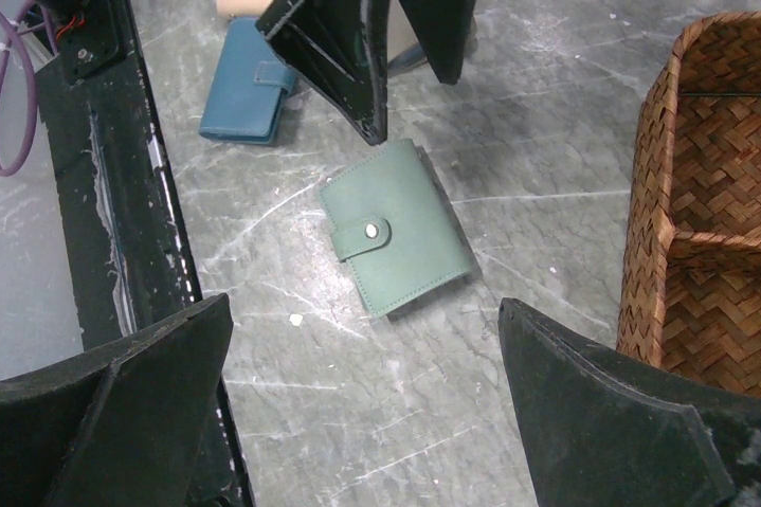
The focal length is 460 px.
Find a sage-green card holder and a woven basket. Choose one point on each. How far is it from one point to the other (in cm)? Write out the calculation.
Sage-green card holder: pixel (397, 240), depth ≈ 30.7 cm
Woven basket: pixel (721, 259), depth ≈ 23.1 cm
Gap across the image ≈ 16.2 cm
Depth gap = 30.7 − 23.1 = 7.6 cm
Total distance = √(gap across the image² + depth gap²) = √(16.2² + 7.6²) = 17.9 cm
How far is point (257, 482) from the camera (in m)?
0.326
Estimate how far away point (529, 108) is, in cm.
31.6
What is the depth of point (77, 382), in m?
0.078
